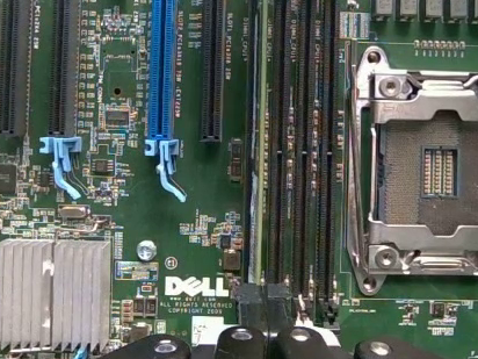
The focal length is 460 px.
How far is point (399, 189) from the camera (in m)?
0.190
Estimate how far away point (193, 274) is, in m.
0.192
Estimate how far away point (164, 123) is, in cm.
18.6
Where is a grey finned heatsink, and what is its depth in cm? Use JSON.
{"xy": [50, 286], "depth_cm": 18.5}
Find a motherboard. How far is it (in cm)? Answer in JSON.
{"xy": [197, 77], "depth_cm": 19.3}
